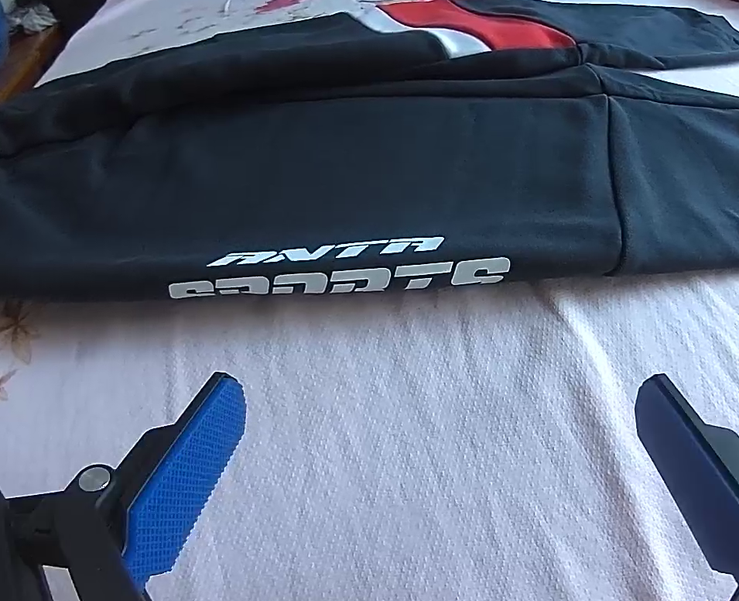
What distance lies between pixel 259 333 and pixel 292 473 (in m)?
0.061

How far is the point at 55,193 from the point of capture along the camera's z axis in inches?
10.53

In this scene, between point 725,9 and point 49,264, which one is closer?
point 49,264

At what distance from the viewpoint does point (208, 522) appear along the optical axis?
14.4 centimetres

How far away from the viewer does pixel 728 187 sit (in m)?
0.201

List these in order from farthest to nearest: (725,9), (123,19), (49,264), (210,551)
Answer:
(123,19) → (725,9) → (49,264) → (210,551)

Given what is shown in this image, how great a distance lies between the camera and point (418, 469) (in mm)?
149

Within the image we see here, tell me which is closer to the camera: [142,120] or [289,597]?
[289,597]

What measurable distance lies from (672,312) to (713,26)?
0.440 metres

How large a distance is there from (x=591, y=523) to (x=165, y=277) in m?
0.184

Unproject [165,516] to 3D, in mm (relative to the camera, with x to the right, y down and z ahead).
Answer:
(-40, 41, 78)

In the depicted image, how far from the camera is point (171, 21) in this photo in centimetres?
57.8

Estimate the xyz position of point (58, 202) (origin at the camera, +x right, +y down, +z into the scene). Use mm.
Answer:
(-206, -55, 259)

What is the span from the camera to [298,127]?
27.9 centimetres

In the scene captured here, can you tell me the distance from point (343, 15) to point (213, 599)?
0.467 metres

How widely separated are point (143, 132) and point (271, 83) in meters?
0.100

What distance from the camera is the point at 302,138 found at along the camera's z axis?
0.271 m

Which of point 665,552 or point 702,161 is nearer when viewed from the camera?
point 665,552

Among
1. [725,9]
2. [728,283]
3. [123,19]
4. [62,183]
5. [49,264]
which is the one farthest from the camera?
[123,19]

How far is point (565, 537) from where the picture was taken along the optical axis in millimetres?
127

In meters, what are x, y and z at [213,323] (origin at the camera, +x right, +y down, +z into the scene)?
(-0.066, 0.011, 0.197)

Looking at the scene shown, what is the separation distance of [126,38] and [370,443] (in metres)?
0.692

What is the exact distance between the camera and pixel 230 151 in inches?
10.70
